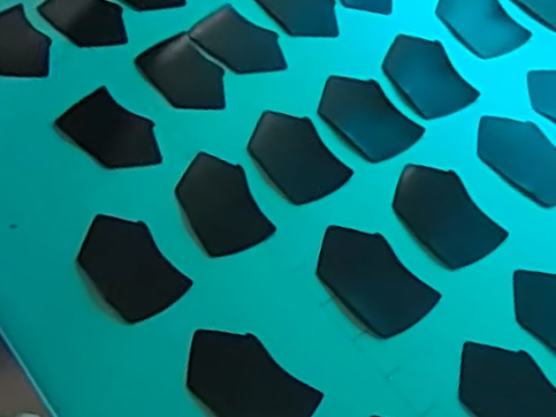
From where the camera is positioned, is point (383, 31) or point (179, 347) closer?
point (179, 347)

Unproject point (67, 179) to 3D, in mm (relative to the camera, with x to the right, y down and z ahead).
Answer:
(-228, -29, 905)

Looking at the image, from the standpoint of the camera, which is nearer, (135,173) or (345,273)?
(345,273)

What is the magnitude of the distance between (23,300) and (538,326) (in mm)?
506

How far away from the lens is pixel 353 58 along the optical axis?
3.214 feet

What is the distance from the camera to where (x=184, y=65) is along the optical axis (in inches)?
39.44

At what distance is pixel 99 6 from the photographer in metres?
1.090

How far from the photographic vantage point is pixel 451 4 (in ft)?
3.353

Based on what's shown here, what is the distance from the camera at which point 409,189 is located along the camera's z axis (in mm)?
845

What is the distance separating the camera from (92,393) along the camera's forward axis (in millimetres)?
725

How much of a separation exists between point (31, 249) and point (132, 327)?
0.150 m

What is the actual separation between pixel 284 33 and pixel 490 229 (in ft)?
1.265

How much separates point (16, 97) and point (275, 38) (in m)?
0.317

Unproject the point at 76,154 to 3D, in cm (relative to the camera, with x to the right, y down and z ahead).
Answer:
(-22.2, -5.7, 92.7)

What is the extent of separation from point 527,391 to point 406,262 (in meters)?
0.180

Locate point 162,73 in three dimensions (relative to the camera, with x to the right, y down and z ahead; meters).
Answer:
(-0.135, -0.161, 0.997)

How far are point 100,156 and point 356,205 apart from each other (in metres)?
0.298

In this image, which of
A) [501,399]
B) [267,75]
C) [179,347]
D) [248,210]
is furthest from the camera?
[267,75]

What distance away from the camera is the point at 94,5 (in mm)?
1095

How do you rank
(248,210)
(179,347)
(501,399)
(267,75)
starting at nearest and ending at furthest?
(501,399)
(179,347)
(248,210)
(267,75)

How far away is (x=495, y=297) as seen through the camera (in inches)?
29.61

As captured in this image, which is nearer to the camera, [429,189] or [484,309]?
[484,309]

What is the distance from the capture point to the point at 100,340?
768 millimetres
